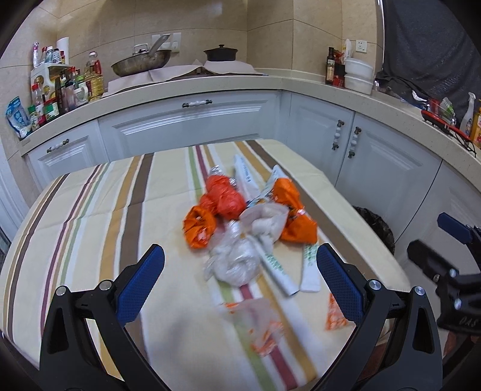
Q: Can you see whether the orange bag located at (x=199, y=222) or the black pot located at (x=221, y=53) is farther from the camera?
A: black pot
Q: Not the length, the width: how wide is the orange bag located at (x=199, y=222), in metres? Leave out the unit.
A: 0.040
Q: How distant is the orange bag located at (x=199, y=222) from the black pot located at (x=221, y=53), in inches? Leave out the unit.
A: 36.9
